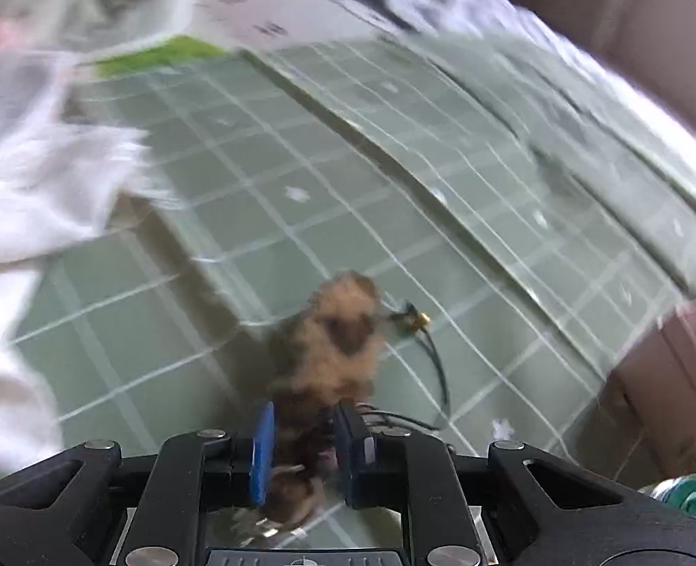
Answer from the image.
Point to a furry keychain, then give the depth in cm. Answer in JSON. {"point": [334, 345], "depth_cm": 23.5}
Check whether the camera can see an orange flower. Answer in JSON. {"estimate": false}
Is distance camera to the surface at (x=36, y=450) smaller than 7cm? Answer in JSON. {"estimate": false}
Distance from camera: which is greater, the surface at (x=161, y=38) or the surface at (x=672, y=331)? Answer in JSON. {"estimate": "surface at (x=161, y=38)"}
